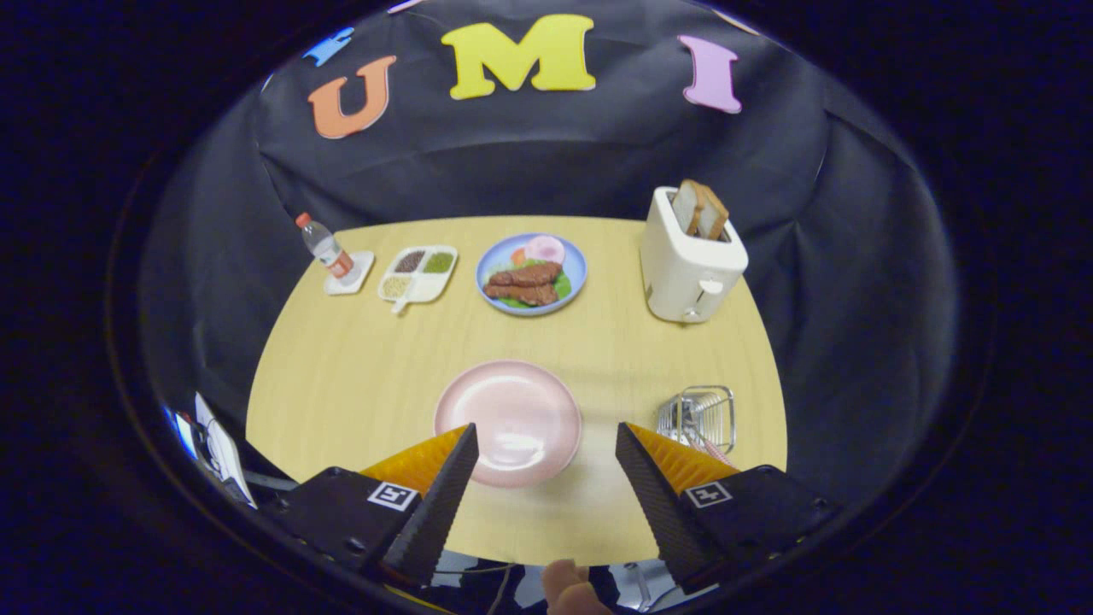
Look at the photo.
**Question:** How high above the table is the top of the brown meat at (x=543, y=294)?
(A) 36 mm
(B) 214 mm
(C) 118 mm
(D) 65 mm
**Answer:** (A)

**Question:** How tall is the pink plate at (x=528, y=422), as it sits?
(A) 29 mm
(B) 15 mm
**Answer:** (B)

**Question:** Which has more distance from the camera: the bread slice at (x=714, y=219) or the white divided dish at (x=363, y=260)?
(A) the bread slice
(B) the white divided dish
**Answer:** (B)

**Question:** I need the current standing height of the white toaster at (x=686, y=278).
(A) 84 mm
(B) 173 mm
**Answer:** (B)

